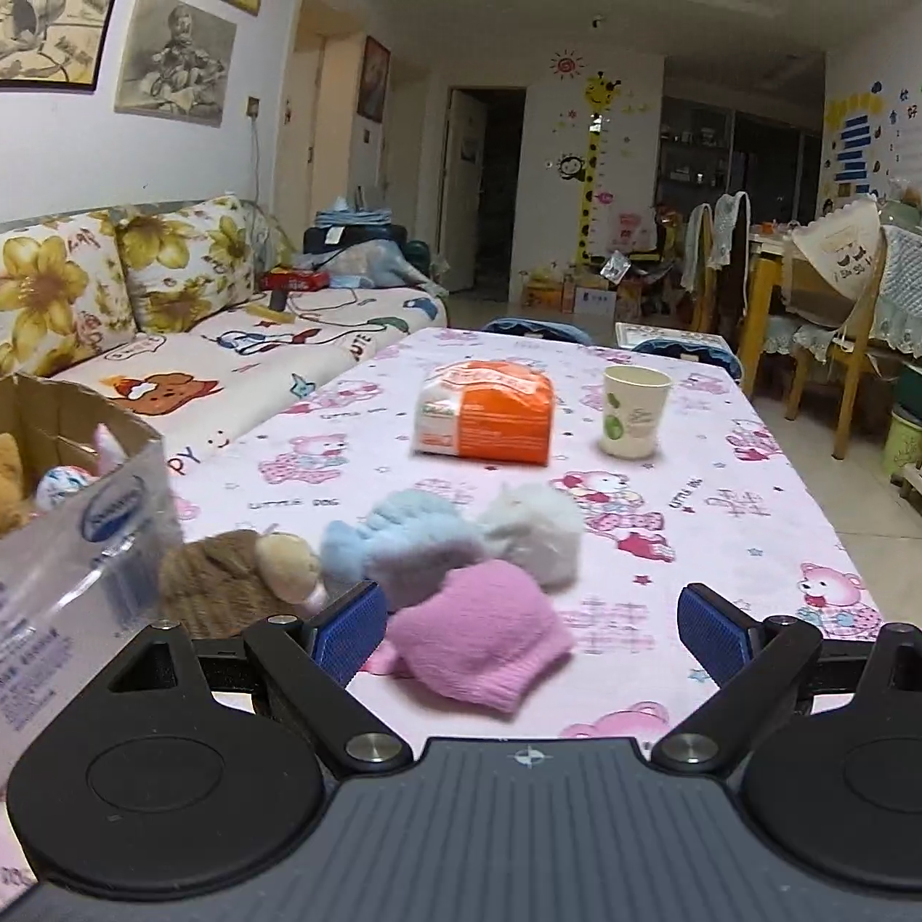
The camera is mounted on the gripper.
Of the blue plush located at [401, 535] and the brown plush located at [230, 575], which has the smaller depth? brown plush
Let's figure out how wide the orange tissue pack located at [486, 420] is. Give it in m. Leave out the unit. 0.115
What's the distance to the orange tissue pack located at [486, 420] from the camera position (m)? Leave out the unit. 0.440
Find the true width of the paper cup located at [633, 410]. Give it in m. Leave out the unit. 0.055
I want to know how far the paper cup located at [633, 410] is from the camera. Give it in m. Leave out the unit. 0.469
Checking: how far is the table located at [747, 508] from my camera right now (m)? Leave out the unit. 0.422
